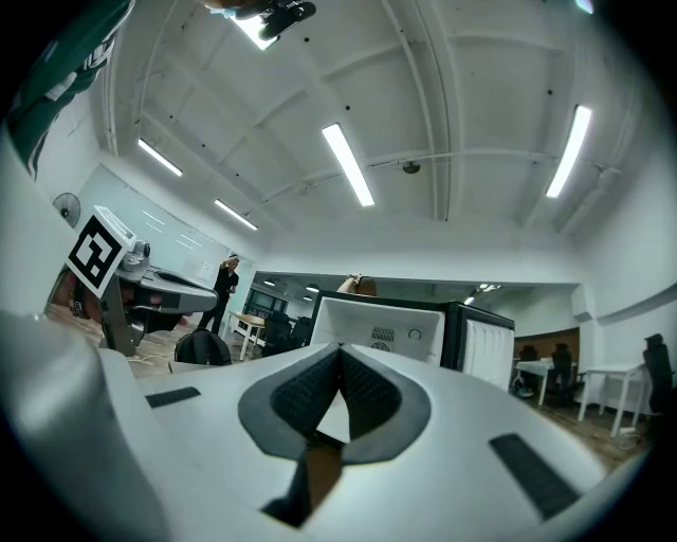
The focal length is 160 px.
<question>What's the distance between the spot at [281, 272] and the fridge near [386, 323]?</question>
<answer>13.3 ft</answer>
<question>Tell me the distance from the viewpoint to the fridge near [386, 323].</question>
<answer>2.0 ft</answer>
<question>Give me the depth of the spot at [281, 272].</question>
<answer>13.9 ft</answer>
<question>Estimate the camera's range to the spot at [395, 252].</question>
<answer>9.6 ft</answer>
<question>Is the camera closer to the spot at [238, 236] than to the spot at [353, 237]?</question>
<answer>No</answer>
<question>What's the distance to the spot at [458, 179] from the camera position?</question>
<answer>6.0 ft</answer>
<question>What's the distance from my viewpoint to the spot at [445, 246]?</question>
<answer>8.3 ft</answer>
